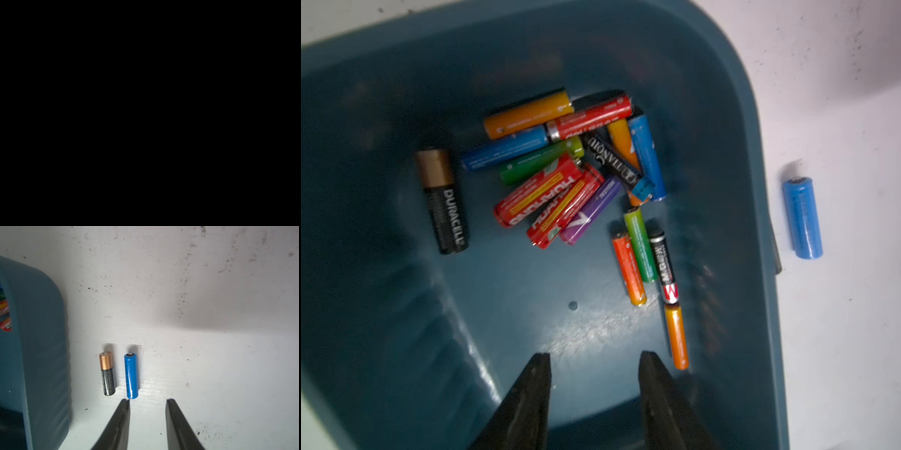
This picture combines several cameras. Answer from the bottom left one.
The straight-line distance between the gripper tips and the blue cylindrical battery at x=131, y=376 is 5 cm.
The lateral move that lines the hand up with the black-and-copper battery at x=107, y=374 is 4 cm to the left.
